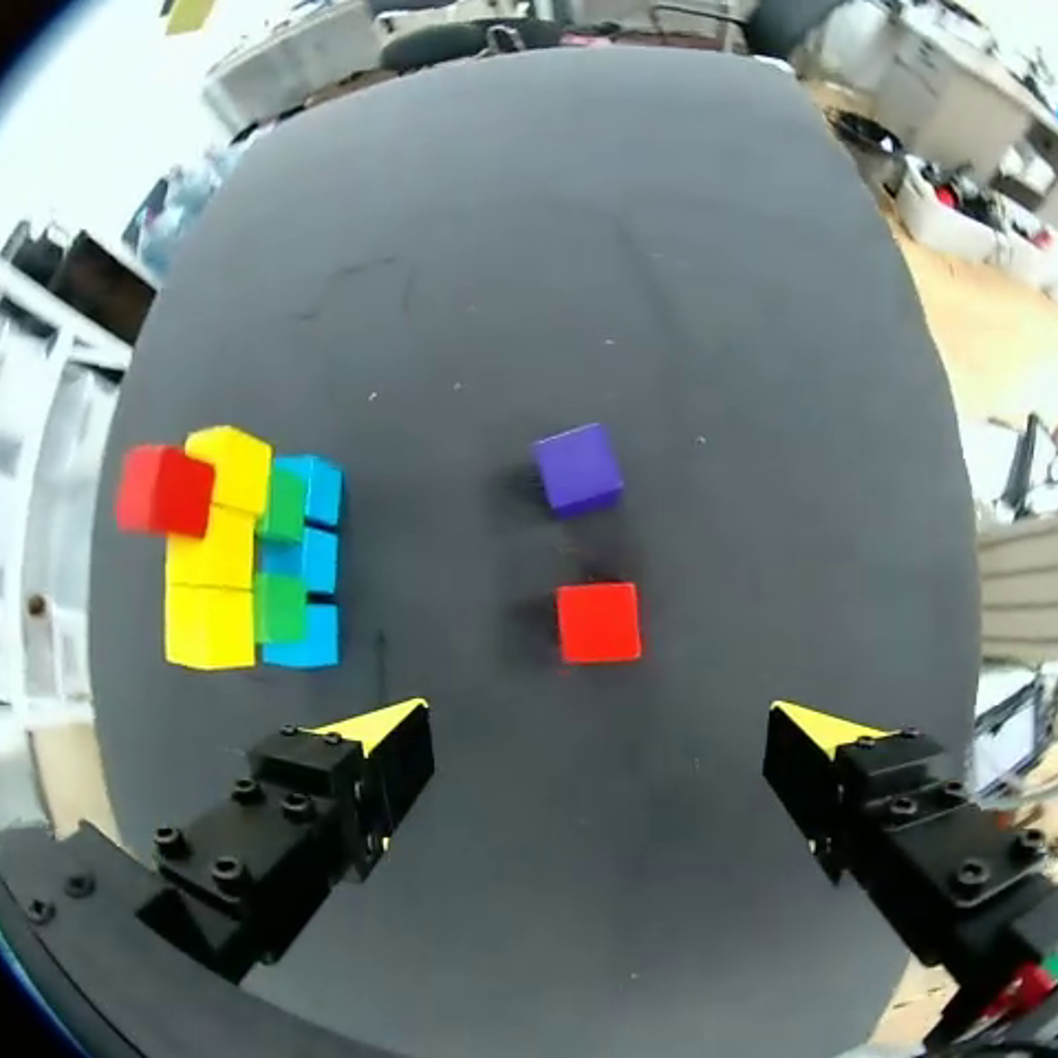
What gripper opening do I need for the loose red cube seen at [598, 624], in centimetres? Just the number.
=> 3.1
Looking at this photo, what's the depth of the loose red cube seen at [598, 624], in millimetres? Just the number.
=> 176
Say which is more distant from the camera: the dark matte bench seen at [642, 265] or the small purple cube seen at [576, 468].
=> dark matte bench
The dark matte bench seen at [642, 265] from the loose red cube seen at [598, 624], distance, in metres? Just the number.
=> 0.203
